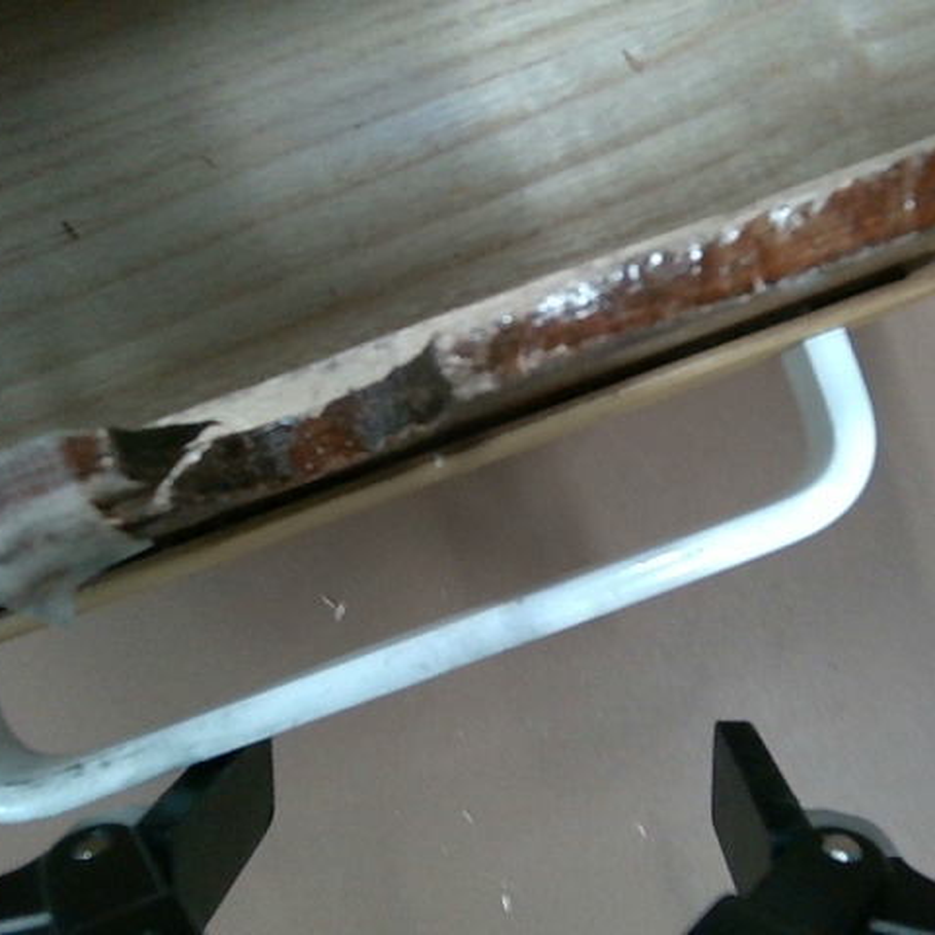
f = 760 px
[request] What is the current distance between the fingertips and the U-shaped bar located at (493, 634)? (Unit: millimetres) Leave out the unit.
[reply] 51
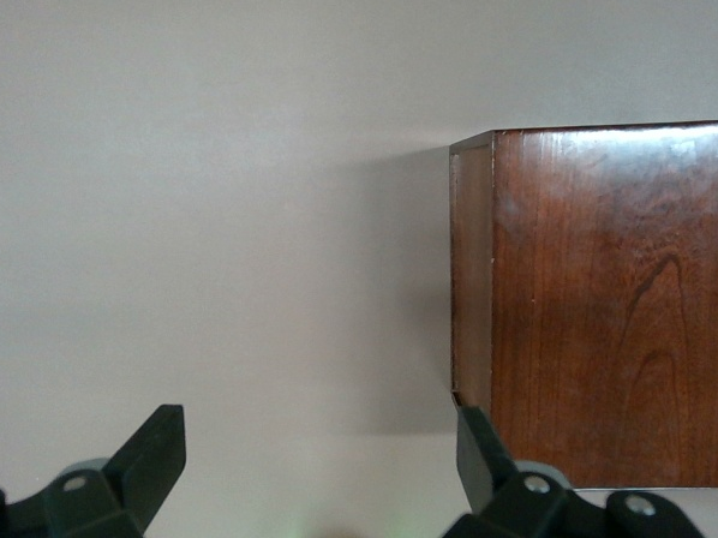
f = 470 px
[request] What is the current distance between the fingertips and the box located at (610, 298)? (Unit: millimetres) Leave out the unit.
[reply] 351
